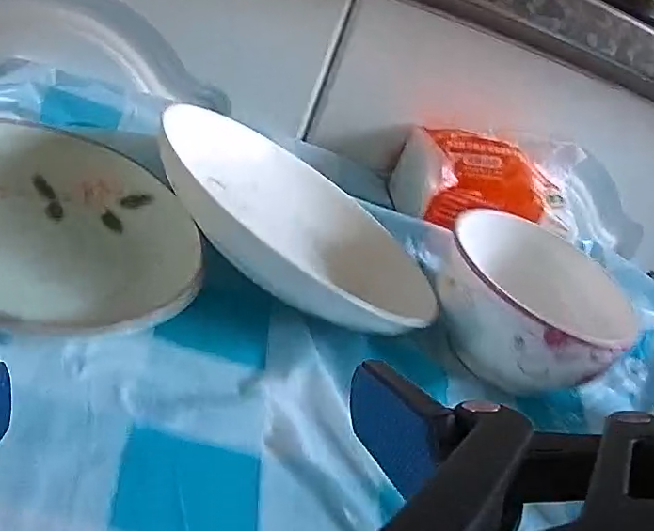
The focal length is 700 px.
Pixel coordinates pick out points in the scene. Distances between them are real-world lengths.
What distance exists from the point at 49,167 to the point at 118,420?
0.518 ft

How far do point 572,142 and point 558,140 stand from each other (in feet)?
0.046

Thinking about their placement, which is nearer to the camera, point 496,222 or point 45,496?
point 45,496

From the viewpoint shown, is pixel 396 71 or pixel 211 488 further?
pixel 396 71

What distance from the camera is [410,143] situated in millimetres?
546

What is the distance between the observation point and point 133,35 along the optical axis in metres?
0.474

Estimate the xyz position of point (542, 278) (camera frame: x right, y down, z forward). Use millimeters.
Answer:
(135, 10, 419)

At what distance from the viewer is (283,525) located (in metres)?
0.249

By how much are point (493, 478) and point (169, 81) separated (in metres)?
0.474

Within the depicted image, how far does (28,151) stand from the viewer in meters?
0.349

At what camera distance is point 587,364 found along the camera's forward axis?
0.345 meters

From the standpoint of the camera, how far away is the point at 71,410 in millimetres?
253

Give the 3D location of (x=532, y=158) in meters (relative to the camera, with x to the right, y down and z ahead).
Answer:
(0.164, -0.081, 0.528)

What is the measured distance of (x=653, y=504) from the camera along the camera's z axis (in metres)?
0.073

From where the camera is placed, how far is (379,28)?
0.535 m

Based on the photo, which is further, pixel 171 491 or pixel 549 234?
pixel 549 234

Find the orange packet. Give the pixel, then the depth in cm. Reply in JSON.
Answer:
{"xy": [490, 180], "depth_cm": 49.6}

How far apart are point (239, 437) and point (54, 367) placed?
3.22 inches
